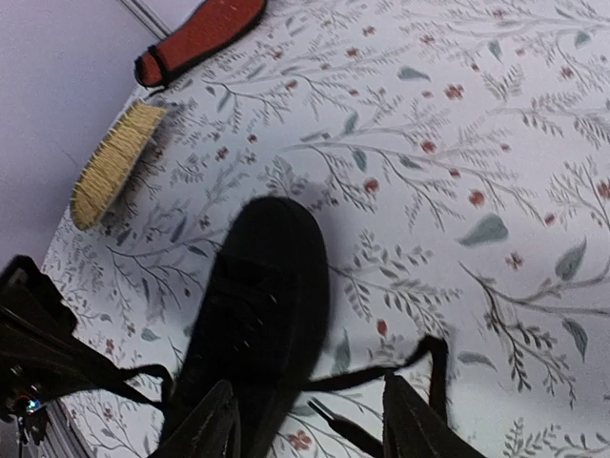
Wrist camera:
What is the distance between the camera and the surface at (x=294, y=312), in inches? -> 7.3 inches
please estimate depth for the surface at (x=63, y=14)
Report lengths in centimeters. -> 43.5 centimeters
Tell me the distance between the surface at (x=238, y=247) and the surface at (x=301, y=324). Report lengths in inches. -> 2.5 inches
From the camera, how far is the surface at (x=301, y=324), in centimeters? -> 18.5 centimeters
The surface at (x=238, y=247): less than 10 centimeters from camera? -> nope
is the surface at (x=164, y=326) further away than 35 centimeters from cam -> nope
